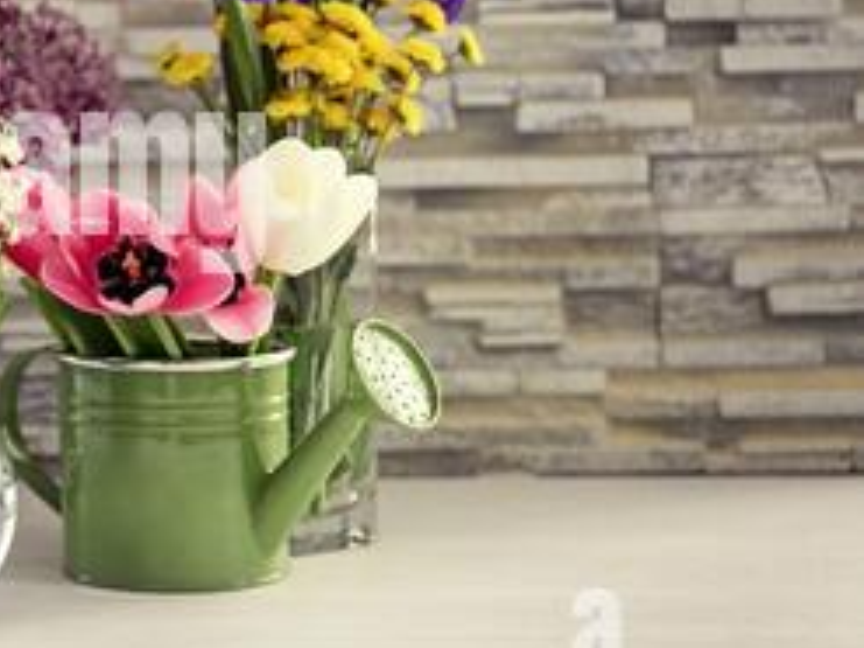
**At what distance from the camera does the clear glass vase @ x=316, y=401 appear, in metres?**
Roughly 1.896 metres.

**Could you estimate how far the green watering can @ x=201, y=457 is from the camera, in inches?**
I'd say 71.1 inches.

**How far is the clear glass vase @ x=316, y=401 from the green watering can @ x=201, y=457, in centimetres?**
11.3 centimetres

